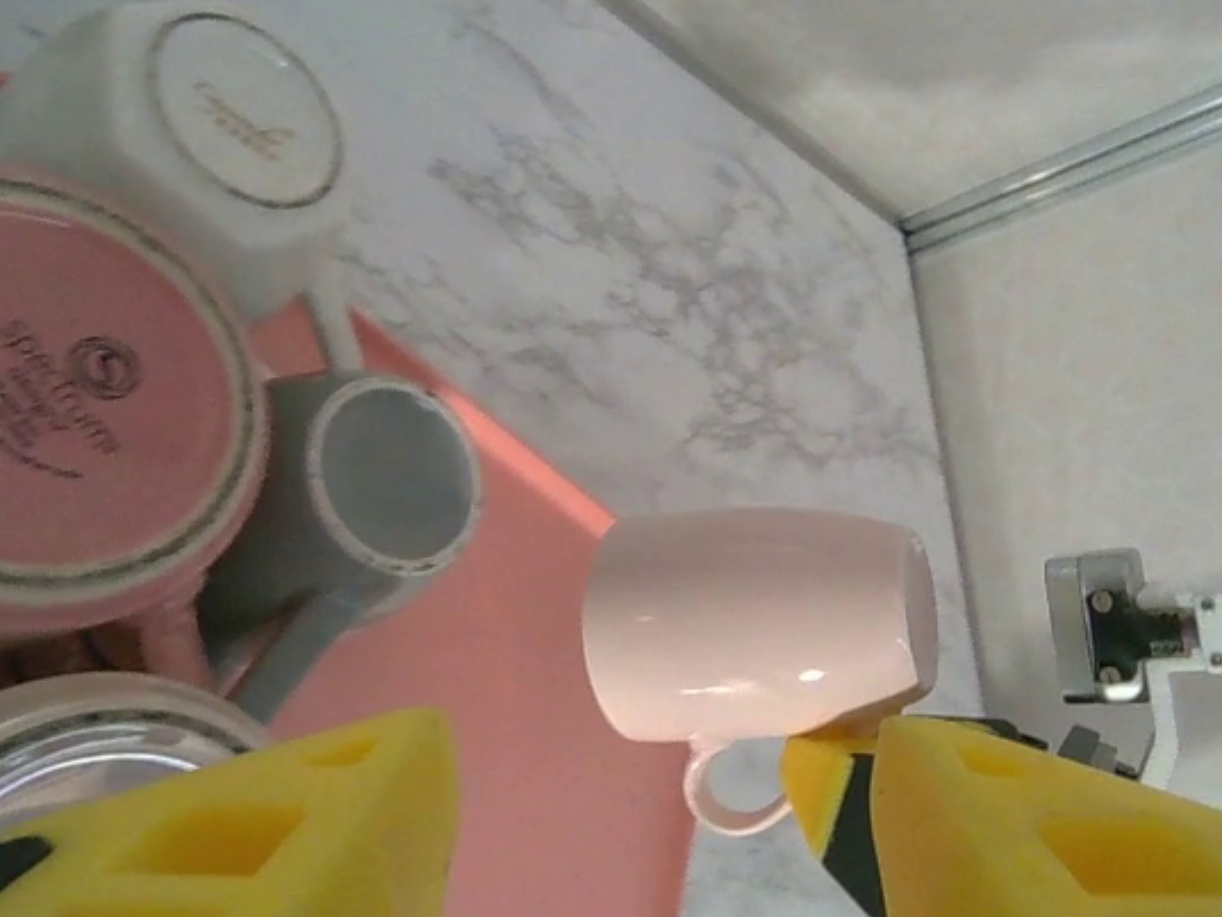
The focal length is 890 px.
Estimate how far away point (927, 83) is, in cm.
69.8
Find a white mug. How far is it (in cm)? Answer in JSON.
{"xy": [174, 108], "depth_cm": 18.9}
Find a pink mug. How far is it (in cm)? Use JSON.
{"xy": [98, 394], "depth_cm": 16.3}
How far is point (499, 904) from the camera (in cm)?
33.9
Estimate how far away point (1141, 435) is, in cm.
77.5
